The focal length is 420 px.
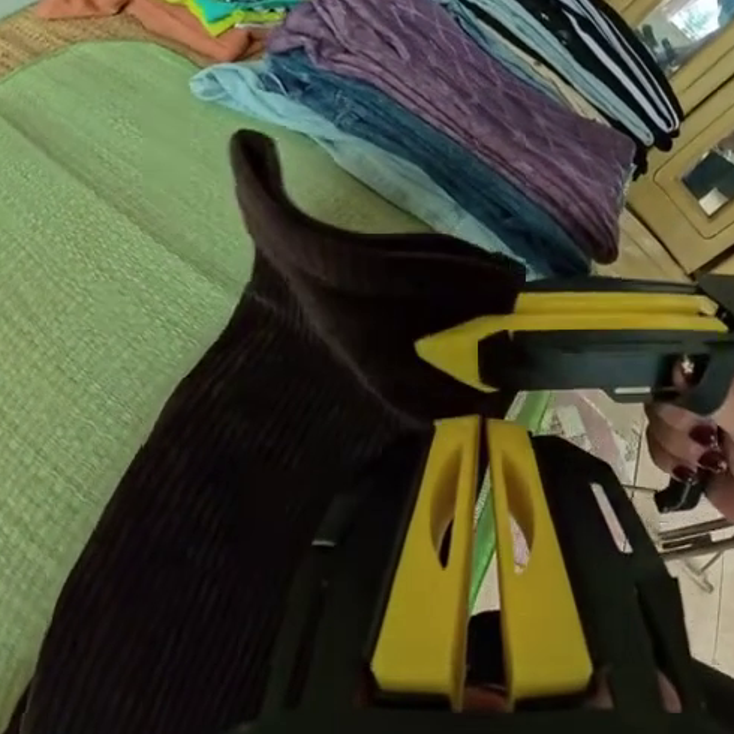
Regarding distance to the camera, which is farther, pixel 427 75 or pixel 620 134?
pixel 620 134

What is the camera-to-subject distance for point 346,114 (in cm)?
68.5

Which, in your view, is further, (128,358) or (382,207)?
(382,207)

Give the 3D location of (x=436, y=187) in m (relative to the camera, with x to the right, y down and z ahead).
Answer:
(0.108, -0.316, 0.710)

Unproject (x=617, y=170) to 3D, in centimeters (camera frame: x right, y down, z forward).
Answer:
(56.0, -50.2, 84.0)

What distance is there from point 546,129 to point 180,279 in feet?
2.439

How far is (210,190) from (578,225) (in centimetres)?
62.6

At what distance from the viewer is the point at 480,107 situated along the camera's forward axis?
69.5cm

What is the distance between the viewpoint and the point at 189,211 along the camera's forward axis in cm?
62.2

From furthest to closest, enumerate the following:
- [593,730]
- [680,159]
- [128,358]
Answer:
[680,159]
[128,358]
[593,730]

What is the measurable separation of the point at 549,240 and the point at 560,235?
0.024 m

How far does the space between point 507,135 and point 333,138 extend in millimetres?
311

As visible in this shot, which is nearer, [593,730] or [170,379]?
[593,730]

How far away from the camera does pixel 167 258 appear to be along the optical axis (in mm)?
576

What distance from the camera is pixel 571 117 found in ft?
2.815

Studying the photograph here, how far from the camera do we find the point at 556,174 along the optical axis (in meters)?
0.698

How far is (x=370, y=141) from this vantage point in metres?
0.703

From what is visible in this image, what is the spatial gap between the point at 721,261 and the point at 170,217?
2.509 metres

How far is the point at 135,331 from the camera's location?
51.8cm

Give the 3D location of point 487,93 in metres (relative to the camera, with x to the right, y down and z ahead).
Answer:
(0.201, -0.553, 0.733)

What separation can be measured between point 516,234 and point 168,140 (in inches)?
24.95

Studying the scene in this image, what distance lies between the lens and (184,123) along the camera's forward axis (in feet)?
2.288

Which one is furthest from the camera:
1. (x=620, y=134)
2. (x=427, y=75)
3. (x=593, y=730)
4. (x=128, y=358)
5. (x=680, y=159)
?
(x=680, y=159)
